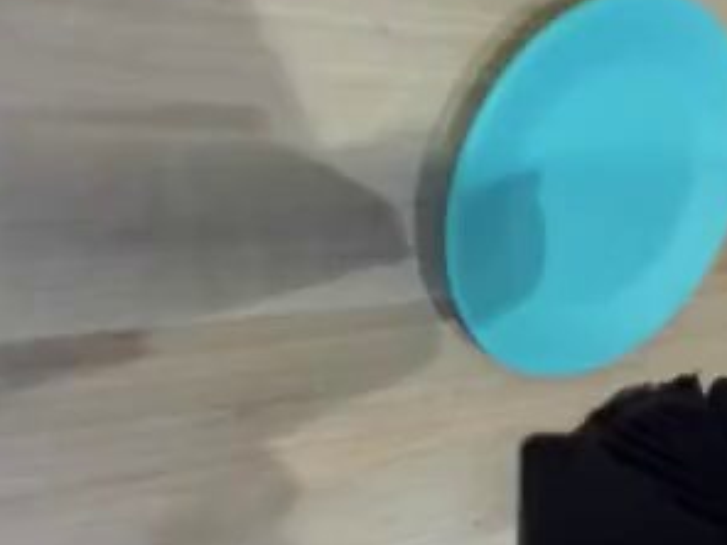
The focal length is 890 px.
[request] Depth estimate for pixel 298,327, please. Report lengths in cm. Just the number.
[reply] 22.8
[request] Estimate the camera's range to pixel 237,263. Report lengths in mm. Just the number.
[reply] 213
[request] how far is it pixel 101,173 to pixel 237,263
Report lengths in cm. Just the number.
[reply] 3.6
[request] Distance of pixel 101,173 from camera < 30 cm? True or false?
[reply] True
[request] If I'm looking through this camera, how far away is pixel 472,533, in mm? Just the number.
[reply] 293
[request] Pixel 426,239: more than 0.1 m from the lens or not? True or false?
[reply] True
